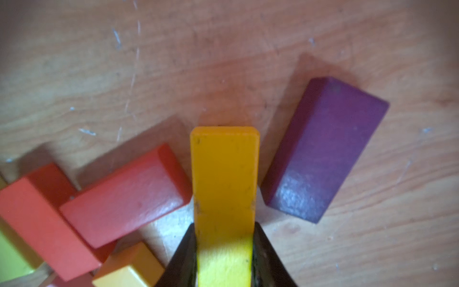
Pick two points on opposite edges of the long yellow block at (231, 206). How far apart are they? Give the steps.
Physical span ≈ 2.9 cm
Endpoints: (194, 206), (254, 206)
Span in the image = 254 - 194 = 60 px
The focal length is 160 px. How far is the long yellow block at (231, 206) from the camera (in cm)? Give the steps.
Depth = focal length * physical span / span in the image = 160 * 2.9 / 60 = 7.7 cm
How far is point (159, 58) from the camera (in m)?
0.077
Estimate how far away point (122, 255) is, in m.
0.101
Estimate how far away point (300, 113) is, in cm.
7.4
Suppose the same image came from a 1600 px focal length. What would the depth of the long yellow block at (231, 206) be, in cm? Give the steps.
Depth = focal length * physical span / span in the image = 1600 * 2.9 / 60 = 77.3 cm
